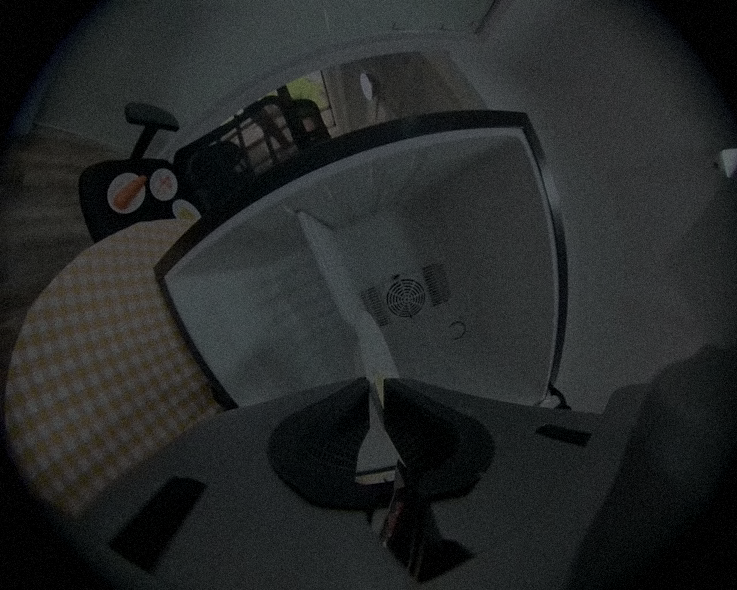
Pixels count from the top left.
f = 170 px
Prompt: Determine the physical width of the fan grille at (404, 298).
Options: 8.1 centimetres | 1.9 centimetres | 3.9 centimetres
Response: 8.1 centimetres

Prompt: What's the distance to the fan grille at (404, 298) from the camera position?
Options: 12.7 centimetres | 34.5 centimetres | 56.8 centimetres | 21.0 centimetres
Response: 34.5 centimetres

